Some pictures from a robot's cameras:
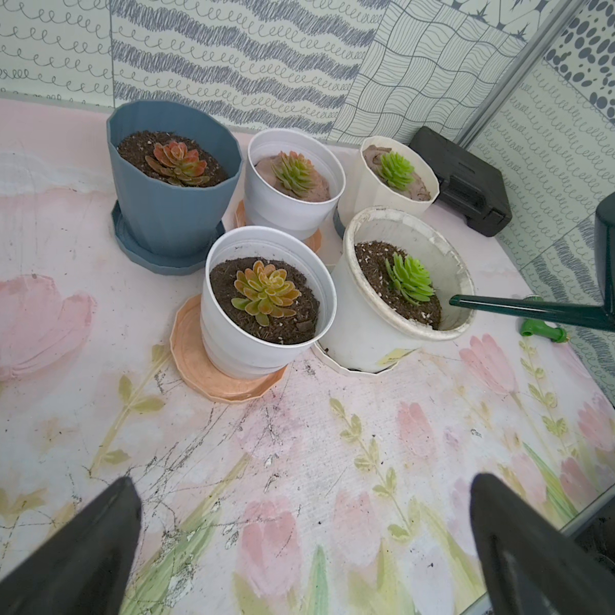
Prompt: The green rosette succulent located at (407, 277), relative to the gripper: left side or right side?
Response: Right.

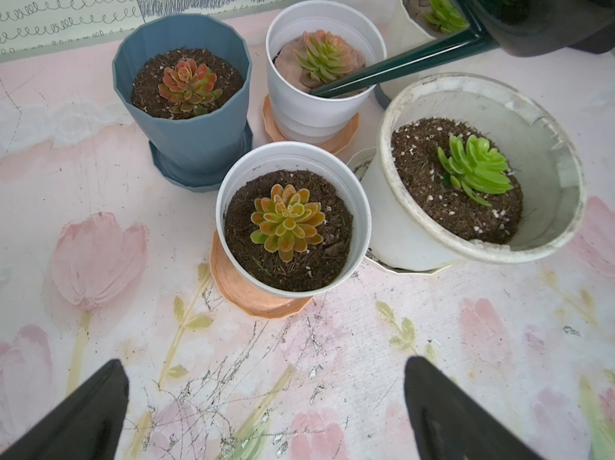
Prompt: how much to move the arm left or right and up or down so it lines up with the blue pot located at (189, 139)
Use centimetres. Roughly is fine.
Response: 7 cm to the left / 2 cm up.

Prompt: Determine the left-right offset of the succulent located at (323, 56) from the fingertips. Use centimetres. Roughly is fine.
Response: 6 cm to the right.

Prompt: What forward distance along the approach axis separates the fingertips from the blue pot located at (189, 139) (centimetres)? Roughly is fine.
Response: 22 cm.

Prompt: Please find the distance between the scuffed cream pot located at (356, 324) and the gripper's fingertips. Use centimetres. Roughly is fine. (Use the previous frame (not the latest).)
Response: 28 cm.

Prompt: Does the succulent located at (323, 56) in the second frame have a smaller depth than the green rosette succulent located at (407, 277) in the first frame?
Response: Yes.

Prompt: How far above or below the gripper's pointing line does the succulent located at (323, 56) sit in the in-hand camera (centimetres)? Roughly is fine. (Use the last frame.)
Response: 9 cm up.

